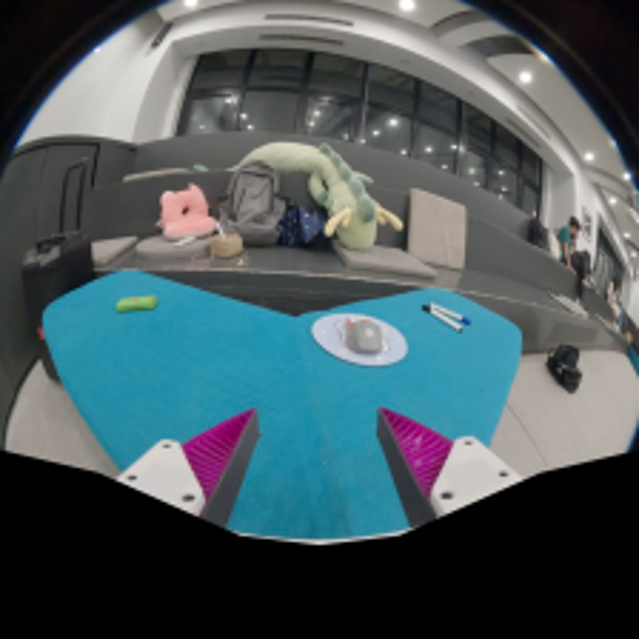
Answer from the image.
**Question:** Please tell me the depth of the surface at x=309, y=175 as seen from the camera.
**Answer:** 120.4 centimetres

**Question:** Along the viewing direction, how far away is the surface at x=209, y=392?
**Answer:** 31.9 centimetres

**Question:** How much distance separates the camera from the surface at x=229, y=186?
**Answer:** 105.2 centimetres

**Question:** What is the distance between the camera and the surface at x=169, y=423?
**Answer:** 25.2 centimetres

**Question:** i need the depth for the surface at x=198, y=261
**Answer:** 88.9 centimetres

**Question:** camera to the surface at x=446, y=300 distance pls
**Answer:** 81.9 centimetres

**Question:** I need to know if the surface at x=366, y=235 is closer than 180 centimetres to the camera.
**Answer:** yes

